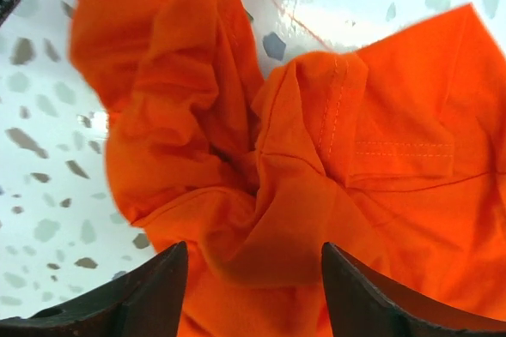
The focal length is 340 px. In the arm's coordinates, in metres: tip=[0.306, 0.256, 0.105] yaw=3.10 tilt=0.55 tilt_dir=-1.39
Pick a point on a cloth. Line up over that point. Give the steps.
Cloth: pixel (381, 150)
Where the gripper would land: (256, 241)
Error right in the image ≈ 0.067 m
Error up in the image ≈ 0.034 m
Image right, in the arm's axes = (cos(yaw), sin(yaw)) = (cos(3.10), sin(3.10)) = (-0.999, 0.042)
Image up, in the arm's axes = (-sin(yaw), cos(yaw)) = (-0.042, -0.999)
Move = error right · image right + error up · image up = 0.067 · (-0.999, 0.042) + 0.034 · (-0.042, -0.999) = (-0.068, -0.031) m
Goal = tip + move = (0.306, 0.256) + (-0.068, -0.031) = (0.238, 0.225) m
Distance to move = √((-0.068)² + (-0.031)²) = 0.075 m
Lined up already (within 0.02 m)? 0.075 ≥ 0.02, so no
